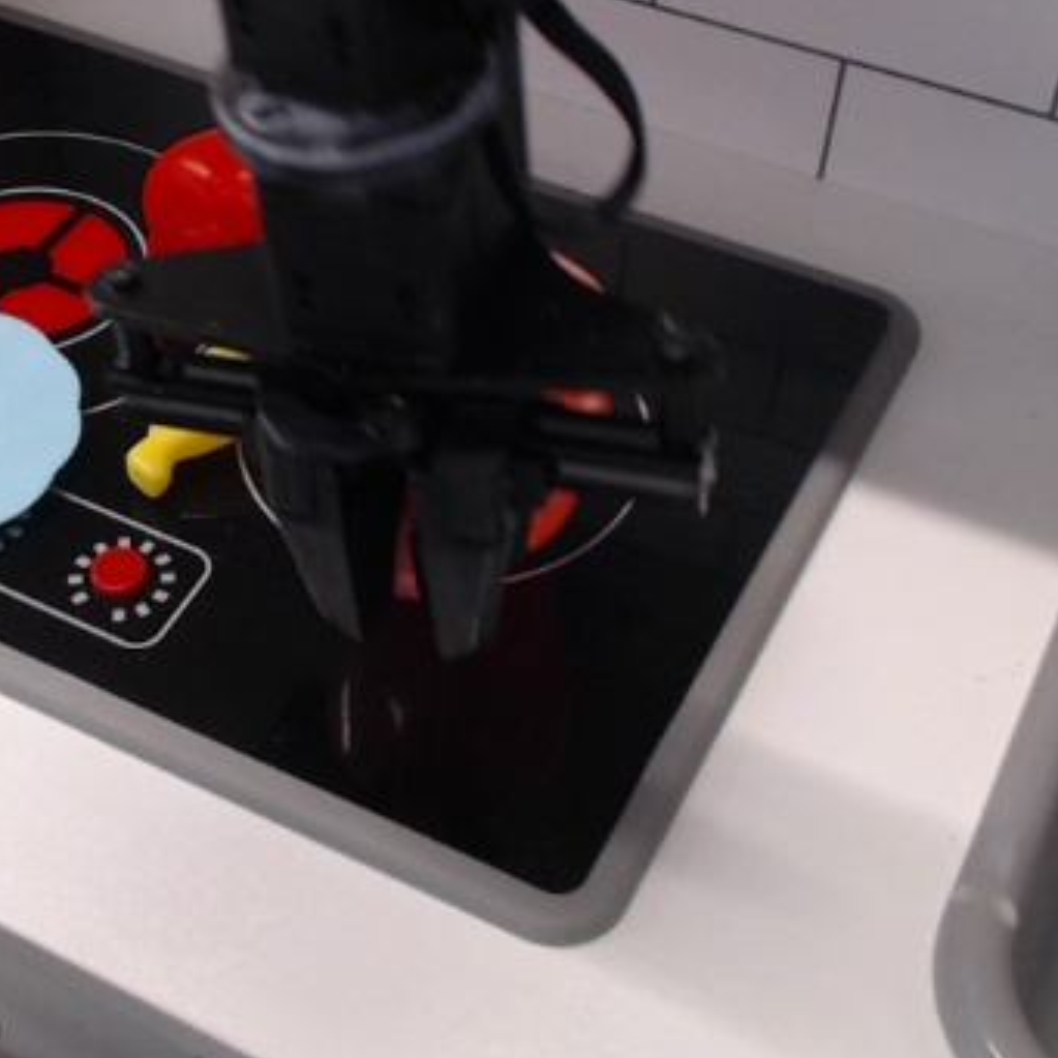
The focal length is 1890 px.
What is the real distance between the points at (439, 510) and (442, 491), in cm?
0.5
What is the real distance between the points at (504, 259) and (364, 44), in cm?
6.6
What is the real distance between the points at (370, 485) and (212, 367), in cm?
3.6
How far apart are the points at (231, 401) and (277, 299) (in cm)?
3.4
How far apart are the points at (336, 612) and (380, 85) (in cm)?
11.5
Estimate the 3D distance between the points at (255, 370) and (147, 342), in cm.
2.2
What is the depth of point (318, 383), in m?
0.30
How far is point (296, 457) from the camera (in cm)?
30.2
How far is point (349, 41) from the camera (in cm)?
24.1
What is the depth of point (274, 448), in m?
0.30
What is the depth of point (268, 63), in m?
0.25
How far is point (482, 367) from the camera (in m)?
0.28
